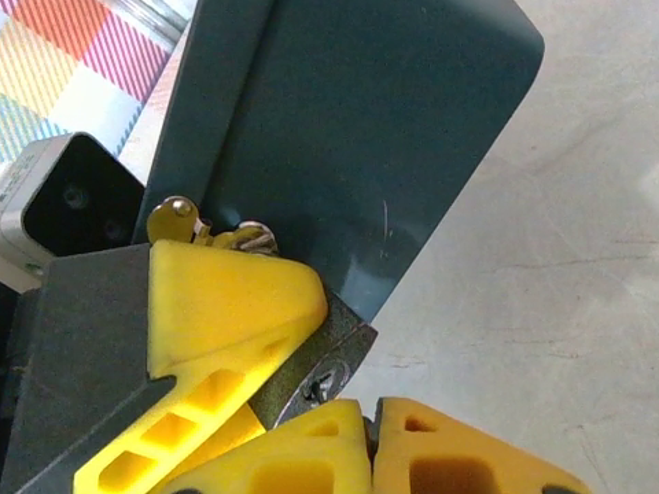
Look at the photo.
1. How much greater is the camera distance to the surface at x=22, y=28 than to the surface at x=87, y=456?
558 mm.
2. Where along the depth axis is the surface at x=596, y=439, counting from the camera?
171 mm.
3. The surface at x=596, y=439 is how far from the surface at x=227, y=443?
121 mm.
4. Is the surface at x=197, y=459 farther from the camera than the surface at x=389, y=335?
No.
5. distance from camera to the surface at x=581, y=257?
200 mm.
6. Please tell me the depth of the surface at x=227, y=443 as seen from the camera.
123 mm.
7. Could you tell me how far apart the surface at x=22, y=28 and the surface at x=87, y=456 really are?
715 mm.
